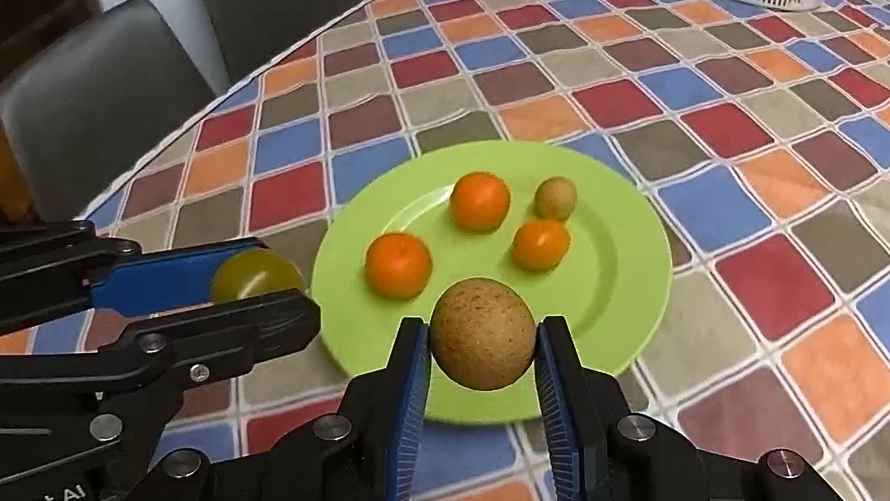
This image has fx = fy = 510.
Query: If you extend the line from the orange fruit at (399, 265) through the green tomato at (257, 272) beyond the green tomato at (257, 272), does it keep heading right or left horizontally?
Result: left
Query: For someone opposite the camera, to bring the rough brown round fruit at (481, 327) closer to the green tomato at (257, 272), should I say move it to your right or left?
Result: right
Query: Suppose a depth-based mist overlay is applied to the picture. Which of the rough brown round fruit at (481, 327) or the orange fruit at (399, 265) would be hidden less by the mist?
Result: the rough brown round fruit
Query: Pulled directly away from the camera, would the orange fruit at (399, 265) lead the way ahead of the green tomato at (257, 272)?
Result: yes
